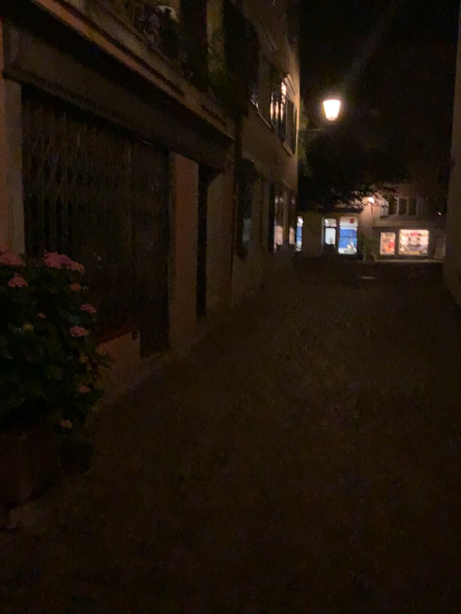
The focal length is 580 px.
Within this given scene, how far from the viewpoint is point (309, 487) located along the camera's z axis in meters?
3.29

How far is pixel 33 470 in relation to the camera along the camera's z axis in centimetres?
306

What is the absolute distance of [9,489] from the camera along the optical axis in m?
3.01

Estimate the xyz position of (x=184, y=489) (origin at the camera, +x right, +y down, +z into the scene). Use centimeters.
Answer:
(-25, 103, 324)

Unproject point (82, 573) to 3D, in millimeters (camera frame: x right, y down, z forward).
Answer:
(-634, 1143, 2480)

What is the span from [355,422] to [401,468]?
31.8 inches

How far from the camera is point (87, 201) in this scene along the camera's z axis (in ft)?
14.6

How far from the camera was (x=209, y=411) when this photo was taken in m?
4.49

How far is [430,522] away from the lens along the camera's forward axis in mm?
2862

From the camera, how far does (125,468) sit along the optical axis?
3.46 meters

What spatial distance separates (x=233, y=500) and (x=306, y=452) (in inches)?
31.7

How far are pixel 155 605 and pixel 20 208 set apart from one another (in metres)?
2.34

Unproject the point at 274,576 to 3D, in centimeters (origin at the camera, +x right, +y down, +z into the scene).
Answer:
(19, 115, 248)

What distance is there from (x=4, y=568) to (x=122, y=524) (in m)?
0.58

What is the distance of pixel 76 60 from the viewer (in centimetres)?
398

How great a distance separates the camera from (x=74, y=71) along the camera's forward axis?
13.0 feet

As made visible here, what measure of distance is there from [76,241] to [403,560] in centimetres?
305

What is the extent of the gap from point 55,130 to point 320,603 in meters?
3.31
